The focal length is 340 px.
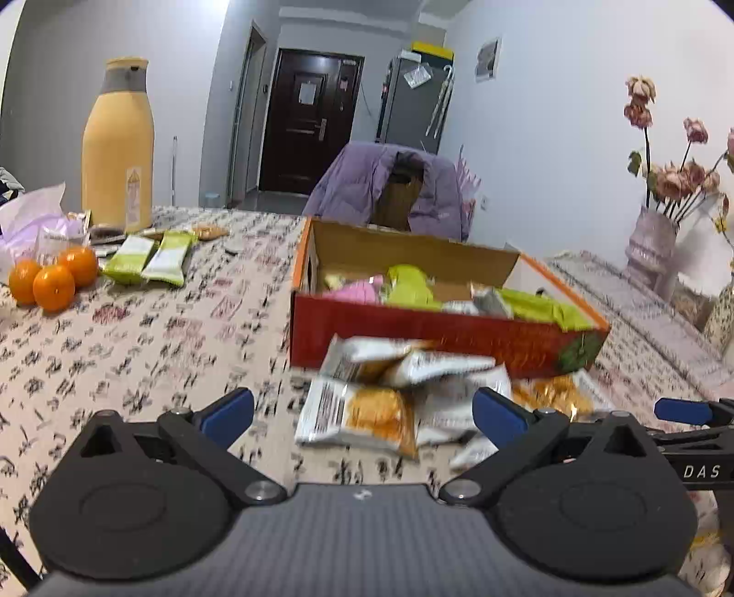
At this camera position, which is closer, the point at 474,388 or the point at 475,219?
the point at 474,388

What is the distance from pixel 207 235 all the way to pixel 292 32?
472.7 cm

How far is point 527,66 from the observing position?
1403 mm

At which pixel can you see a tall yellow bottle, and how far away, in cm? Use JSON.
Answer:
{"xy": [117, 147], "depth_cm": 39.8}

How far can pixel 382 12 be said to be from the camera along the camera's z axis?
3.12 meters

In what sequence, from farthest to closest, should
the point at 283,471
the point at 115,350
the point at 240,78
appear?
the point at 240,78, the point at 115,350, the point at 283,471

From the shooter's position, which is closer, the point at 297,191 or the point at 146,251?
the point at 146,251

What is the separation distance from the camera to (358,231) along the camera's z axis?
1.510 feet

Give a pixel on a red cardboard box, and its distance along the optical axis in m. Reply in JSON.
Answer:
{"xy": [413, 333], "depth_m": 0.270}

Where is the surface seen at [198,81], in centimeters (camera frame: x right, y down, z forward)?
(-129.1, -175.1, 202.6)

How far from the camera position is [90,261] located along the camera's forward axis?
31.2 cm

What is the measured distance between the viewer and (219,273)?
414 millimetres

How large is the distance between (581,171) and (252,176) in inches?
162.46

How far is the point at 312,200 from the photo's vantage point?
50.06 inches

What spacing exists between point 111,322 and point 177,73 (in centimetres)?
278.4

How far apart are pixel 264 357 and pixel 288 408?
2.49 inches

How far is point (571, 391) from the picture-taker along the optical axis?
0.28 metres

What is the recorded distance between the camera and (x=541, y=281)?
0.44 metres

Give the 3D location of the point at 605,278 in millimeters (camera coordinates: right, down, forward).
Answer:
(634, -73, 735)
